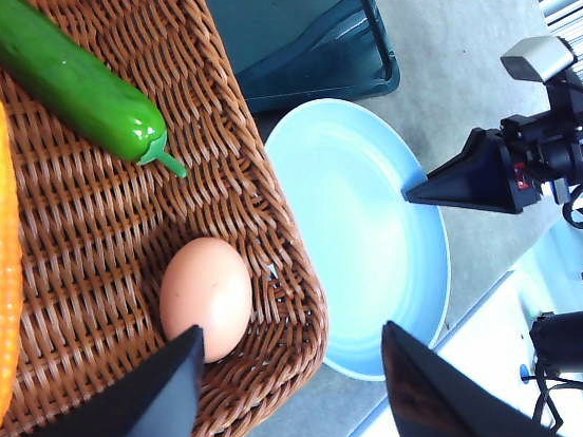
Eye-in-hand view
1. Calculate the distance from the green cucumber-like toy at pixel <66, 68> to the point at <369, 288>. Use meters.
0.25 meters
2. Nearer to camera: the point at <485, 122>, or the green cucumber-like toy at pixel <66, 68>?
the green cucumber-like toy at pixel <66, 68>
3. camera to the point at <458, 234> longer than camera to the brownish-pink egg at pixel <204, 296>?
yes
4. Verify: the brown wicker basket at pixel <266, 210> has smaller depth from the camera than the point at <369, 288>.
yes
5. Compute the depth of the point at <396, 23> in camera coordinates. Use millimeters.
502 millimeters
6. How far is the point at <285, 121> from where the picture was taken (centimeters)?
32 centimeters
